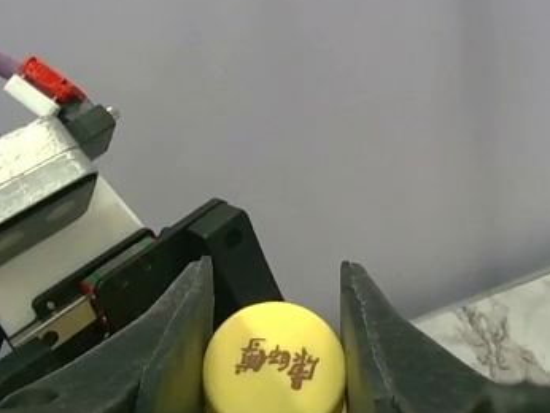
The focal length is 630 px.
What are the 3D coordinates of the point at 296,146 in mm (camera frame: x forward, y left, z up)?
(648, -23, 62)

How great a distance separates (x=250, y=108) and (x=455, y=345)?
38.4 cm

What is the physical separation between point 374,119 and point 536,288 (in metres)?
0.33

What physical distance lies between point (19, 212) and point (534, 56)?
2.029 ft

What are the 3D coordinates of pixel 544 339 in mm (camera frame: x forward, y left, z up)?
(721, -319, -157)

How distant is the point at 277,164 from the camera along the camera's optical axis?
2.146 ft

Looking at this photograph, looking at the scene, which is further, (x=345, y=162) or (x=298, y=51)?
(x=345, y=162)

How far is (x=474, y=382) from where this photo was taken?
7.8 cm

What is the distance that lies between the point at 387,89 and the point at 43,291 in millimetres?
489

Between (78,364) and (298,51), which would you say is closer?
(78,364)

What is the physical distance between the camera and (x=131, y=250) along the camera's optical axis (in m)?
0.23

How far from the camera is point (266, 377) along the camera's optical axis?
4.67 inches

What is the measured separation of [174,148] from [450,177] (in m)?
0.32

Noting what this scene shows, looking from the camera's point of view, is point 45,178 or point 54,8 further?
point 54,8

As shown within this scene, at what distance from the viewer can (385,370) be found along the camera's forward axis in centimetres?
8.4

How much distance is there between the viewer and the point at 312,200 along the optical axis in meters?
0.69

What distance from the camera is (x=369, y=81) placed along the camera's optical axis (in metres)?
0.63

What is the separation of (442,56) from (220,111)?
23.5cm

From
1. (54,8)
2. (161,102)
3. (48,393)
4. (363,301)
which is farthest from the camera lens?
(161,102)

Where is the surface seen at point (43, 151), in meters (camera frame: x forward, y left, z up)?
(0.184, 0.067, 0.016)

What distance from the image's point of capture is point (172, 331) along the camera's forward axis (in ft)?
0.34

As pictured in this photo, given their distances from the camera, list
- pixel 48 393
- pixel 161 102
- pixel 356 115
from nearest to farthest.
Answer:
pixel 48 393
pixel 161 102
pixel 356 115

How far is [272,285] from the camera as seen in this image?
24.2 cm
